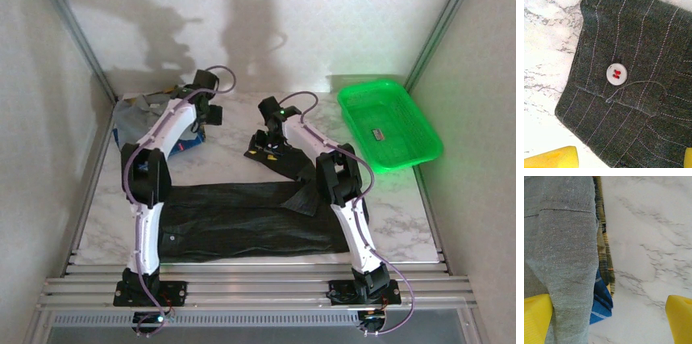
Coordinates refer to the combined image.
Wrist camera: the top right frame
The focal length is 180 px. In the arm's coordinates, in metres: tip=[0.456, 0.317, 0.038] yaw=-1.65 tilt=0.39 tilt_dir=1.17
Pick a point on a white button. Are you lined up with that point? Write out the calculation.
White button: at (617, 74)
Spot straight below the gripper: (640, 141)
Gap right in the image ≈ -0.013 m
Gap up in the image ≈ 0.038 m
Image right, in the arm's axes = (cos(yaw), sin(yaw)) = (cos(-1.65), sin(-1.65)) = (-0.079, -0.997)
Image up, in the arm's axes = (-sin(yaw), cos(yaw)) = (0.997, -0.079)
Move = gap right × image right + gap up × image up = -0.013 × (-0.079, -0.997) + 0.038 × (0.997, -0.079) = (0.039, 0.010) m
New position = tip + move = (0.456, 0.317) + (0.039, 0.010) = (0.495, 0.327) m
Length of the move = √(0.039² + 0.010²) = 0.040 m
Lined up (within 0.02 m)? 0.040 ≥ 0.02, so no
